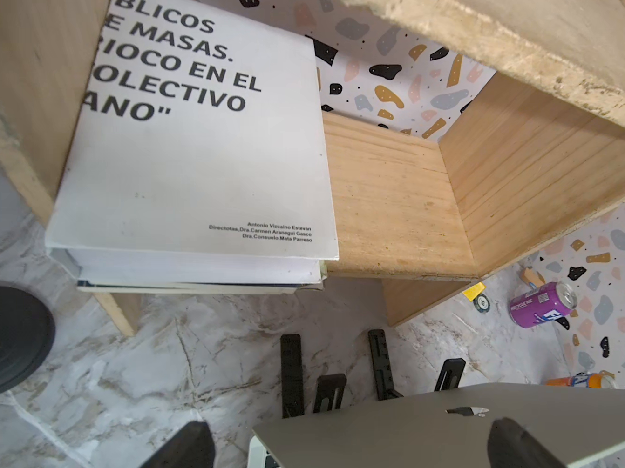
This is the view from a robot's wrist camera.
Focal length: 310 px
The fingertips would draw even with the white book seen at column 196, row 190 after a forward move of 5in.
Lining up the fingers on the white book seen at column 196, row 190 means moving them 4in left and 1in up.
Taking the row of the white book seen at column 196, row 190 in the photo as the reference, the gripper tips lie below it.
